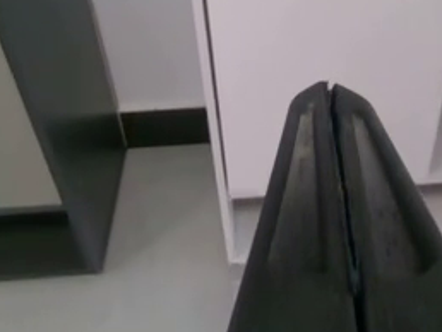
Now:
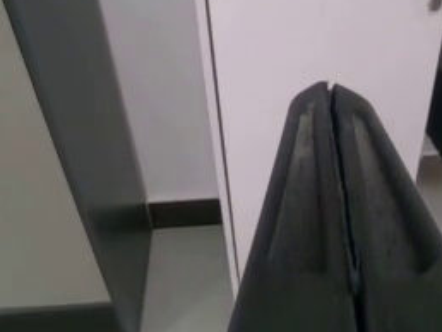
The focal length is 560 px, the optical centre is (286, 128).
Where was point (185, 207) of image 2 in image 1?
[167, 121]
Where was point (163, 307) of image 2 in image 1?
[136, 230]
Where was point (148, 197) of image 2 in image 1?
[120, 106]
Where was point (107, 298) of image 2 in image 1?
[58, 200]
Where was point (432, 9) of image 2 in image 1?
out of view
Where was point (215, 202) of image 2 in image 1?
[200, 113]
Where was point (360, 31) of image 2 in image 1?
out of view
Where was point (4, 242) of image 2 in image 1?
out of view
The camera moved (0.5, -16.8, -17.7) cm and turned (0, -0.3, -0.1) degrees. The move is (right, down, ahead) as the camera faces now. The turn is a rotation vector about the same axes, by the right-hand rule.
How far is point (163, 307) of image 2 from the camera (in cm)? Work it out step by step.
Match in image 1: (136, 230)
Lens distortion: small
Without the rotation = (136, 230) rotated by (0, 0.3, 0.1) degrees = (139, 230)
Disparity in y = 230 - 307 = -77 px
Pixels from centre = 230 - 128 = 102 px
Depth = (focal length * move down - pixels from centre * move ahead) / disparity = (560 * (-16.8) - 102 * (-17.7)) / (-77) = (-9408 - (-1805.4)) / (-77) = -7602.6 / (-77) = 98.7 cm
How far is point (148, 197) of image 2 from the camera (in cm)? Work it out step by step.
Match in image 1: (120, 106)
Lens distortion: small
Without the rotation = (120, 106) rotated by (0, 0.3, 0.1) degrees = (123, 106)
Disparity in y = 106 - 197 = -91 px
Pixels from centre = 106 - 128 = -22 px
Depth = (focal length * move down - pixels from centre * move ahead) / disparity = (560 * (-16.8) - (-22) * (-17.7)) / (-91) = (-9408 - 389.4) / (-91) = -9797.4 / (-91) = 107.7 cm
